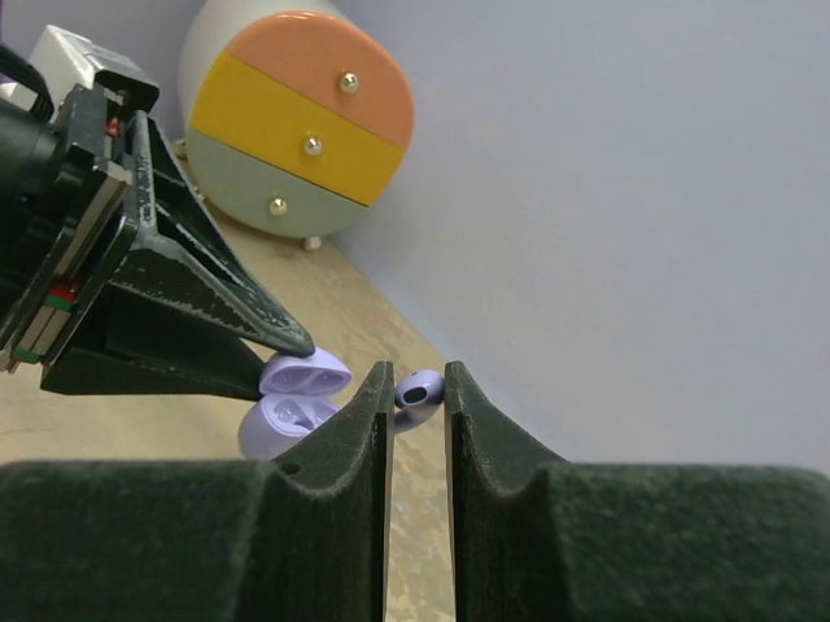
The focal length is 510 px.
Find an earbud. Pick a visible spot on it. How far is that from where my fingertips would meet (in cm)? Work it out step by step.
Where the fingertips would meet: pixel (419, 372), depth ≈ 15.0 cm
Earbud: pixel (419, 394), depth ≈ 14.4 cm
Forward = object depth - fingertip depth = 14.4 - 15.0 = -0.6 cm
Right of the fingertips ≈ 0.0 cm
Down from the fingertips ≈ 0.6 cm
Total distance = sqrt(forward^2 + right^2 + down^2) = sqrt((-0.6)^2 + 0.0^2 + 0.6^2) = 0.8 cm
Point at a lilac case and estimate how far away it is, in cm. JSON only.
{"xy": [295, 385], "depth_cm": 20.8}
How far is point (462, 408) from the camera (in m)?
0.10
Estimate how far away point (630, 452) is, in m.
0.59
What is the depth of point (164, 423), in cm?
34.7
